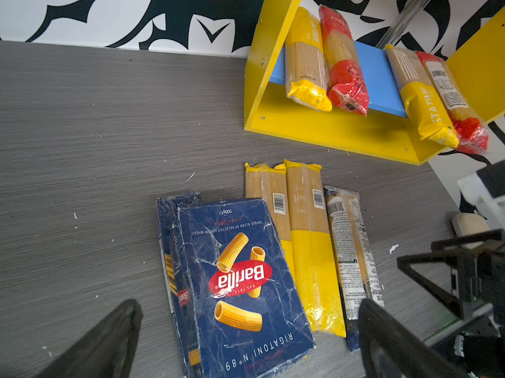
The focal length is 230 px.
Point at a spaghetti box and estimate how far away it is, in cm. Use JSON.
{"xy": [243, 317], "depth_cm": 27.1}
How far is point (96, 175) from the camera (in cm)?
38.3
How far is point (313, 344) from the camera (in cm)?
27.3
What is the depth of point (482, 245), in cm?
23.0
